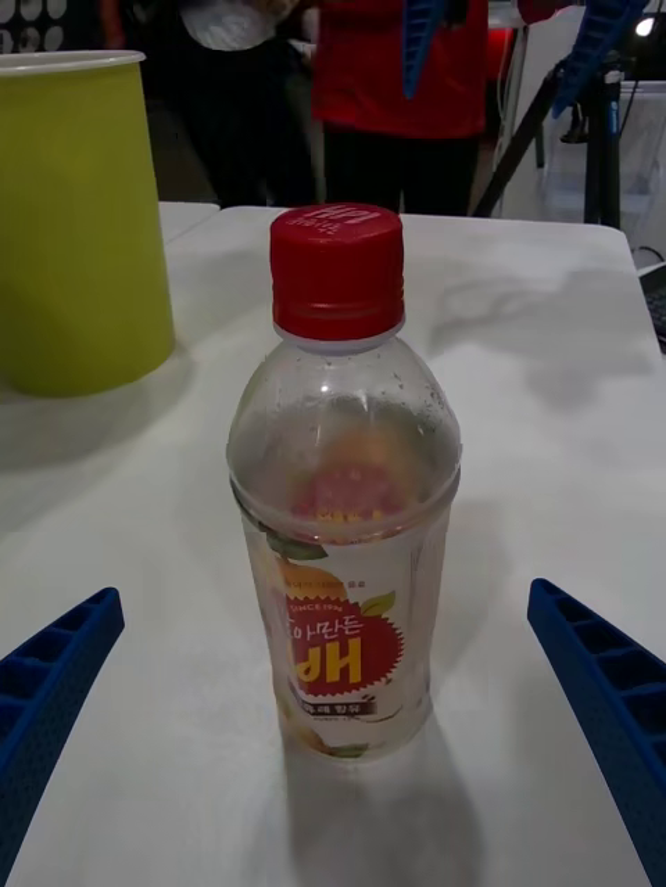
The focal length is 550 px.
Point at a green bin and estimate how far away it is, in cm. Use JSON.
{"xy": [71, 222], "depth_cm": 37.4}
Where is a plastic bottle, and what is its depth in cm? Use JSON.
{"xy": [344, 487], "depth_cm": 13.4}
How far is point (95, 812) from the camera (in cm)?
21.3
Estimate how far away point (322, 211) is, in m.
0.125
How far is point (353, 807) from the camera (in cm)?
21.2
